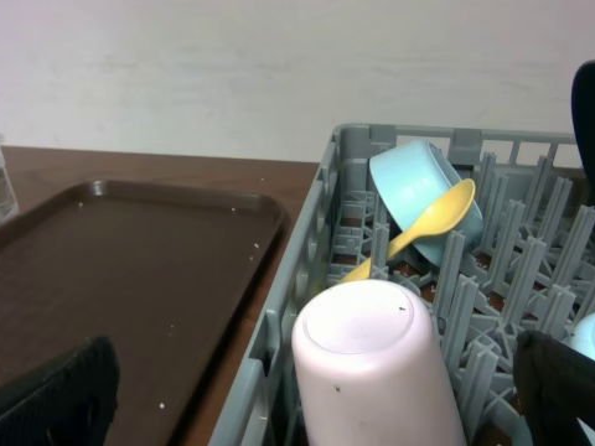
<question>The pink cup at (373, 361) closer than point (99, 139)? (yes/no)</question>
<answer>yes</answer>
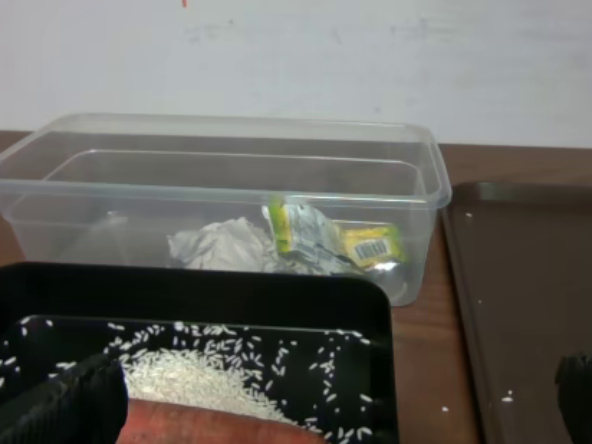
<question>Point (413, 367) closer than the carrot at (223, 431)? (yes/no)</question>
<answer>no</answer>
